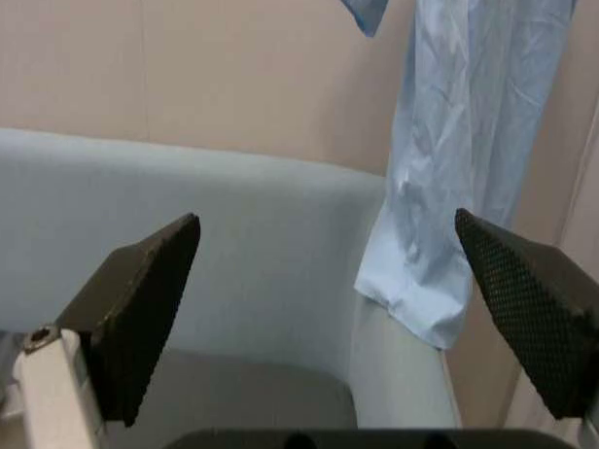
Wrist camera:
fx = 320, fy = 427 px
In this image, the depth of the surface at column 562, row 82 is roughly 27.0 in.
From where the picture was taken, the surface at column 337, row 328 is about 30.2 in away.
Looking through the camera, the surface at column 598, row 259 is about 28.1 in away.
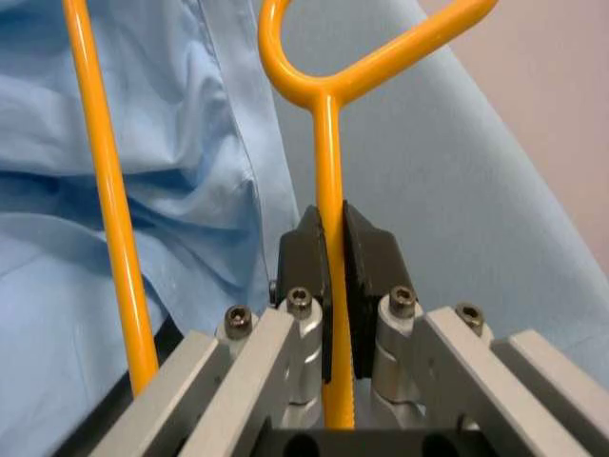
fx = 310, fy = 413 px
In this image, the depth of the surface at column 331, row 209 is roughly 5.1 in.
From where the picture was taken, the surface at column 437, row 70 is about 18.0 in away.
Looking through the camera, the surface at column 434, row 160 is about 18.3 in away.
